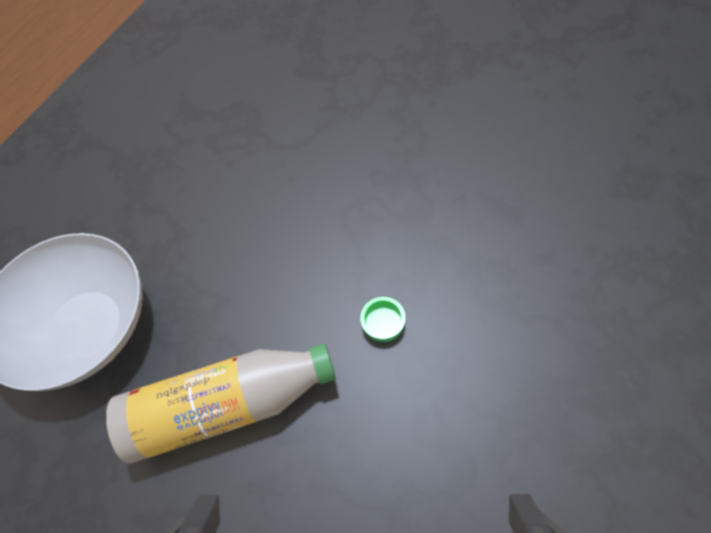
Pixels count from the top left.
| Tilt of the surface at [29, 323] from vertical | 53° |
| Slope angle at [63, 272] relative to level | 42° |
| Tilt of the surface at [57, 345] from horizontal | 1° |
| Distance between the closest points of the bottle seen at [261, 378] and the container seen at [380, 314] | 1.4 inches |
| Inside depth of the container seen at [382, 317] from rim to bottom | 0.4 inches |
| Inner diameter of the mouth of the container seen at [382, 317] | 1.3 inches |
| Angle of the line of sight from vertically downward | 28° |
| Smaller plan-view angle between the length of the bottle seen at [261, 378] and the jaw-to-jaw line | 17° |
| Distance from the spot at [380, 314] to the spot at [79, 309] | 11.1 inches |
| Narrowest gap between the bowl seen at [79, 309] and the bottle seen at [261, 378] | 1.1 inches |
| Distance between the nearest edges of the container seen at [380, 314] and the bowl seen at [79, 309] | 7.4 inches |
